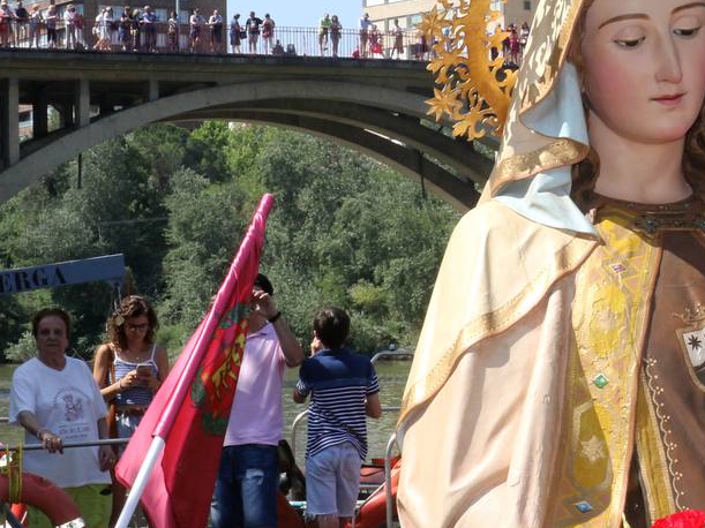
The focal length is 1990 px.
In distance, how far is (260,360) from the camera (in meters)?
9.47

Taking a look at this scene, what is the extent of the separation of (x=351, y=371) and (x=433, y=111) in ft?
19.3

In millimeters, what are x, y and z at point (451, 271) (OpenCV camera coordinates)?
(185, 14, 3709)

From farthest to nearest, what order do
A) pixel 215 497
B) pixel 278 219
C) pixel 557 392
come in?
pixel 278 219 > pixel 215 497 > pixel 557 392

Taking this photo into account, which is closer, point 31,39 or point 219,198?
point 31,39

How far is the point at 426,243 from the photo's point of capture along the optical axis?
57.8 metres

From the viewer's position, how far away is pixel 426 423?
362 cm

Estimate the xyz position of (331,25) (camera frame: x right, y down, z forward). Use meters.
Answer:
(-0.41, -4.75, 39.90)

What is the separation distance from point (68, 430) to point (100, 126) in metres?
29.0

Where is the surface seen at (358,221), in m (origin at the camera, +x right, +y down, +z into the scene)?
(0.17, -1.23, 58.56)

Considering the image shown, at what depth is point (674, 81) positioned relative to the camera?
371 cm

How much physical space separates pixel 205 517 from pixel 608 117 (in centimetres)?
386

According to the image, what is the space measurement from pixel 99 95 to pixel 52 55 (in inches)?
185

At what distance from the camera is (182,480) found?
7.22 m

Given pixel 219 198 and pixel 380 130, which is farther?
pixel 219 198

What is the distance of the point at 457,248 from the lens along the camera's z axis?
12.2 feet

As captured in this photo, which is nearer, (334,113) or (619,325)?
(619,325)

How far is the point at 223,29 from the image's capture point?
40.8 m

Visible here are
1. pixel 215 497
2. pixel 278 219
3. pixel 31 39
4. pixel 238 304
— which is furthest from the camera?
pixel 278 219

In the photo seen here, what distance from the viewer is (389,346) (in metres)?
55.0

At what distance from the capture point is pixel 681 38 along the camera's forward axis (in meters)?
3.74

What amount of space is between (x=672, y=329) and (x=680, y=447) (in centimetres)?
23

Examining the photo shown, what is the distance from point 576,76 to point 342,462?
610 cm
